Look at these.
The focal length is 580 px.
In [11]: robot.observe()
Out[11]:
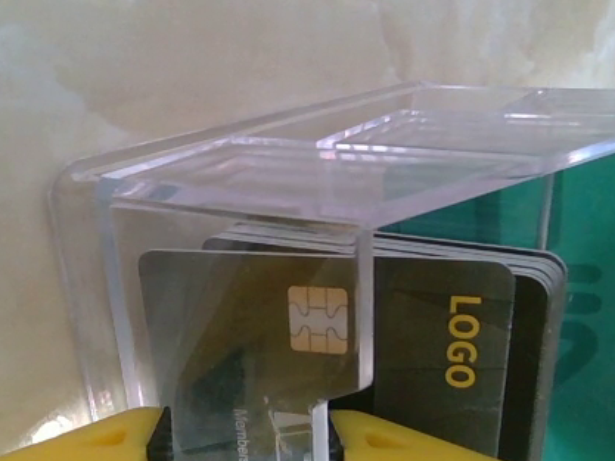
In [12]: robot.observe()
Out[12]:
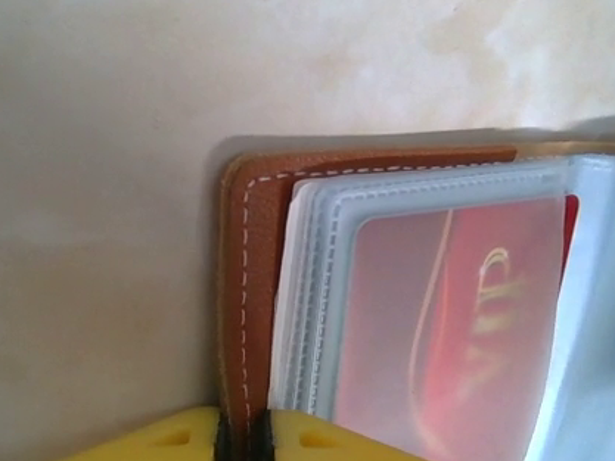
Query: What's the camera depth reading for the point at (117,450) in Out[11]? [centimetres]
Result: 7.2
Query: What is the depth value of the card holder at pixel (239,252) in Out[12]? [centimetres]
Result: 7.9
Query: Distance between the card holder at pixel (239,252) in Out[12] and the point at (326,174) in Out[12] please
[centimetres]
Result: 1.7
